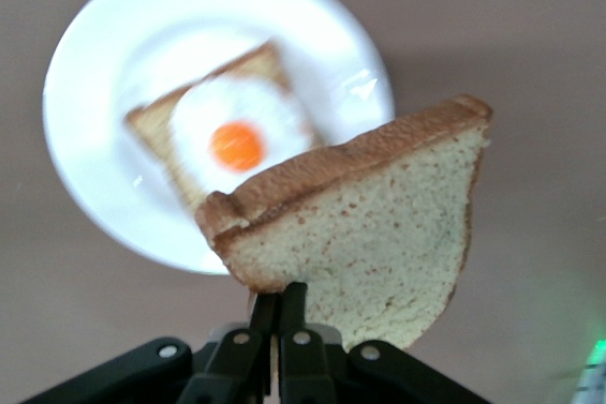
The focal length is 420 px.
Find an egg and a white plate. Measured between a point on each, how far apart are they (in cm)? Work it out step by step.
Egg: pixel (236, 125), depth ~ 26.4 cm
White plate: pixel (183, 13), depth ~ 25.6 cm
Gap in the image plane ~ 7.6 cm
Depth gap = 26.4 - 25.6 = 0.8 cm
Total distance = sqrt(gap in the image plane**2 + depth gap**2) = sqrt(7.6**2 + 0.8**2) = 7.6 cm
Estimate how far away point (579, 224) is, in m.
0.37
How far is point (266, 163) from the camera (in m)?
0.27
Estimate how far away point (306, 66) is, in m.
0.28
